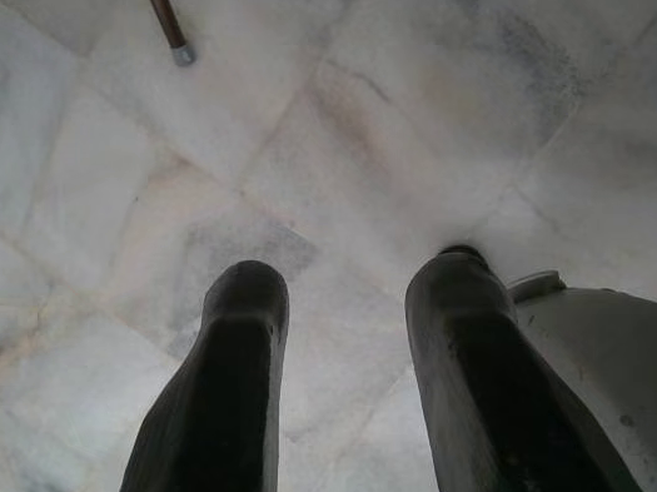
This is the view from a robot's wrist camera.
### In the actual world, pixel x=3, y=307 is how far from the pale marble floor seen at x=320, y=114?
around 52.2 centimeters

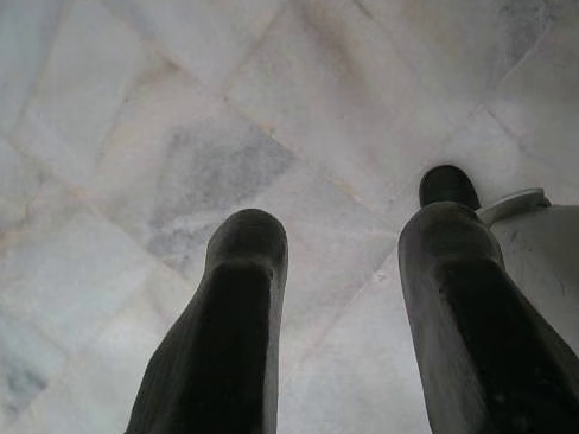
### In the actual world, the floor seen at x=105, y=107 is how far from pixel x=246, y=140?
around 20.5 centimeters

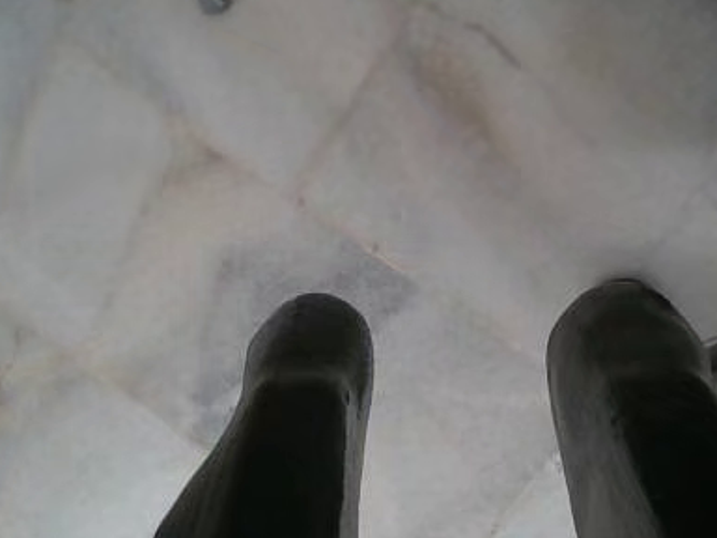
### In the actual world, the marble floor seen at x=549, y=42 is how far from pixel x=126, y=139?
around 36.0 centimeters

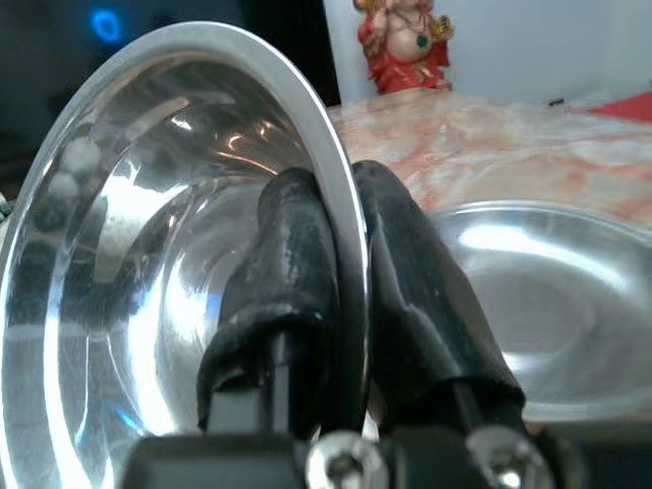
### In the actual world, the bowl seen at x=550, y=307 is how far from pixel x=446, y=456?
around 22.7 centimeters

